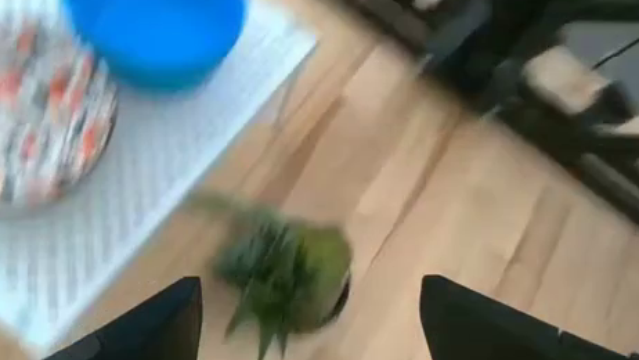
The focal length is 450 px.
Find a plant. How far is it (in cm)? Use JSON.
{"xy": [281, 261], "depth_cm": 35.9}
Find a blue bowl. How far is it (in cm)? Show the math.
Location: (155, 15)
Endpoints: (75, 29), (241, 29)
Span in the image = 241 - 75 = 166 px
Actual span ≈ 11.2 cm
Depth = focal length · actual span / span in the image = 450 · 11.2 / 166 = 30.4 cm
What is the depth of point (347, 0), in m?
0.59
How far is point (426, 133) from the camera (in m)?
0.56
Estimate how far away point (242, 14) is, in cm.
32.2
